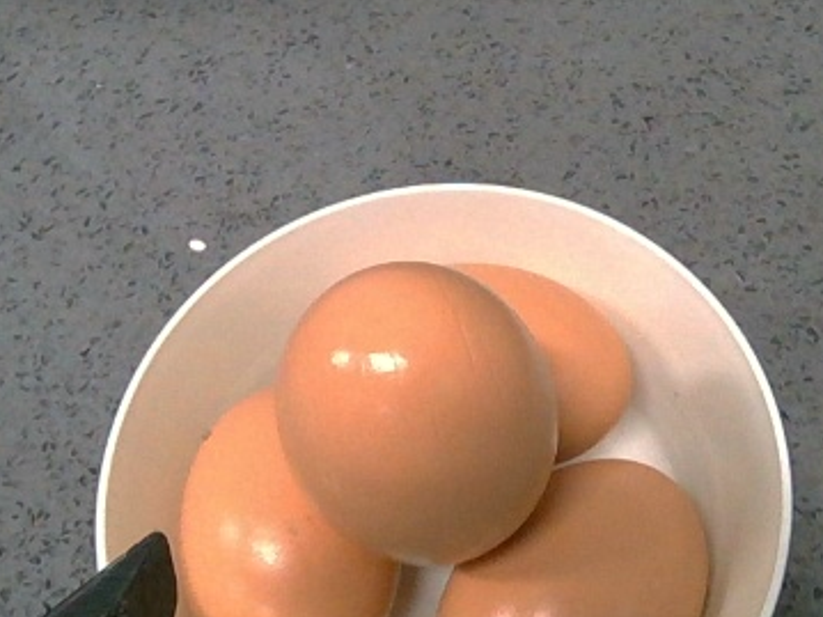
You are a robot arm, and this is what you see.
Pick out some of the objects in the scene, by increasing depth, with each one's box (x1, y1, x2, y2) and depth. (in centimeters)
1. brown egg: [275, 264, 557, 564], 12.5 cm
2. brown egg: [456, 264, 633, 461], 17.6 cm

